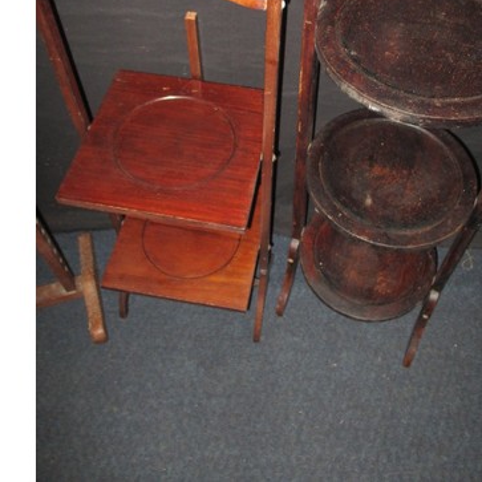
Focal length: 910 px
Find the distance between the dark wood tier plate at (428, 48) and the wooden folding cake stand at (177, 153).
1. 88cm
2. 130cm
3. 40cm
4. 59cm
3
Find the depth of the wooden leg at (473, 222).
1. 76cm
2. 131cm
2
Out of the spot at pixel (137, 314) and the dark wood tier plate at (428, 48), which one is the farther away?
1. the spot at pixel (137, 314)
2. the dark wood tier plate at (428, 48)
1
